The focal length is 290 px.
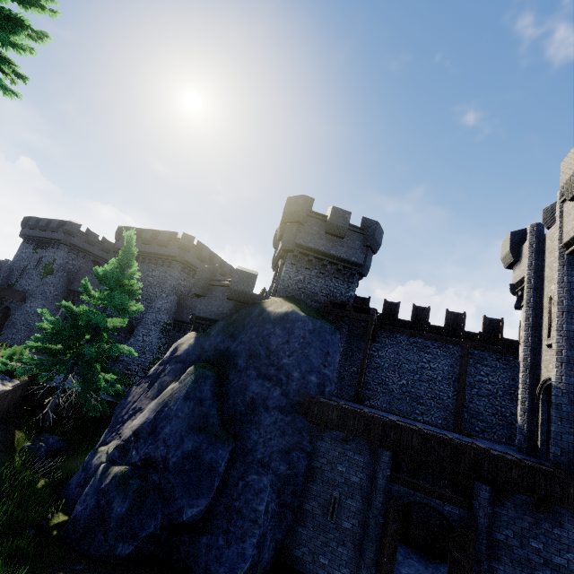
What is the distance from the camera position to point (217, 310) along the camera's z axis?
1747cm

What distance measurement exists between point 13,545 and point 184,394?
5.84m

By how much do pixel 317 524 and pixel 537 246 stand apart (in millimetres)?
16418

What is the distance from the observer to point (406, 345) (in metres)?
18.0

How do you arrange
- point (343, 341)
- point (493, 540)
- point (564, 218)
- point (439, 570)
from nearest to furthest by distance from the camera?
point (493, 540), point (439, 570), point (564, 218), point (343, 341)

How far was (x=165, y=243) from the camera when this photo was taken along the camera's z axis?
31.9m

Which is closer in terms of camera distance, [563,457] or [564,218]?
[563,457]

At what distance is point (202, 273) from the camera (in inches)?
738

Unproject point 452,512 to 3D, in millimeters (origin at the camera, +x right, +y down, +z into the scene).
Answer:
(5500, 7497, 9539)

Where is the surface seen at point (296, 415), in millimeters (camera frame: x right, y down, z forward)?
(389, 5322, 11867)

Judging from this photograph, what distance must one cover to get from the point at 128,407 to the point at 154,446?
13.9ft

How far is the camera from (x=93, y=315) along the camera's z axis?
14180 mm

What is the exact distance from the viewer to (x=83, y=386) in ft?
48.0

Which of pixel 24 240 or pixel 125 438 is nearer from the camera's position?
pixel 125 438

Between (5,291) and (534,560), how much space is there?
54.8 m

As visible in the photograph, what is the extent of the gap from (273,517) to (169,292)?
2527 centimetres

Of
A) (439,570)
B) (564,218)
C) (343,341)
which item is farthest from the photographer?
(343,341)

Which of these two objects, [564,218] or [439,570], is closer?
[439,570]

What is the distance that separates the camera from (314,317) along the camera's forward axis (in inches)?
598

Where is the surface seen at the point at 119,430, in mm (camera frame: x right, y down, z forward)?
(-7194, 6191, 12344)

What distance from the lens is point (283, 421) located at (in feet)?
38.2

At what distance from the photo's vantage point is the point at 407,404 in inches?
669

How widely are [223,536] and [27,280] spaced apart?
45.4 m
